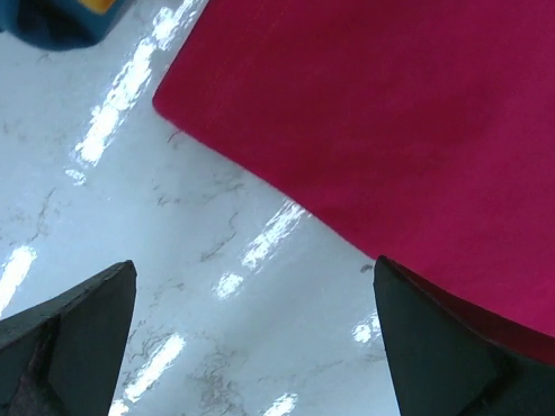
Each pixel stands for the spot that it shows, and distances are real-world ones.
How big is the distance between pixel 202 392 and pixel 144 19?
0.579 ft

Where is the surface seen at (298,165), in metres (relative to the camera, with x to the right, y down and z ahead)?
(0.008, -0.017, 0.175)

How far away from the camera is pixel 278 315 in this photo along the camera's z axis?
205mm

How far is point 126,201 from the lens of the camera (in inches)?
7.00

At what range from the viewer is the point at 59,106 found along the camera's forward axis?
0.528 ft

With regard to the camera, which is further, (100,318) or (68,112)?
(68,112)

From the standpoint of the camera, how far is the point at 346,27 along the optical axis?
6.13 inches

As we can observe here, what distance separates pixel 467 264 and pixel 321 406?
106 millimetres

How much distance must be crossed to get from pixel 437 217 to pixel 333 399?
11.2 cm

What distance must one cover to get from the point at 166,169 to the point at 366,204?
82mm

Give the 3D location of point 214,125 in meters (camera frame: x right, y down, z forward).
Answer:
(-0.024, -0.031, 0.166)

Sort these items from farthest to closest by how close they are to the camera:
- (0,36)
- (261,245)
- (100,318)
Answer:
(261,245) > (0,36) > (100,318)

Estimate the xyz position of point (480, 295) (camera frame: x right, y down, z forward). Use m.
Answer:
(0.093, 0.040, 0.204)

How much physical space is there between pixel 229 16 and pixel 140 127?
0.171 feet

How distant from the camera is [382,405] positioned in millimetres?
233

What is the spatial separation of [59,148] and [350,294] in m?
0.138

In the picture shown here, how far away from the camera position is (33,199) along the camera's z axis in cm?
17.5

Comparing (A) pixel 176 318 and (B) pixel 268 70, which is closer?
(B) pixel 268 70

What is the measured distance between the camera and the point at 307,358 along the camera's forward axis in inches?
8.54

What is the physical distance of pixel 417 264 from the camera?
0.196m

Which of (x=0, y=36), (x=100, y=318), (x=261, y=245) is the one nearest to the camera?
(x=100, y=318)

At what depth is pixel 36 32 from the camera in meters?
0.129

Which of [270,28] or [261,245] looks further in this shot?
[261,245]
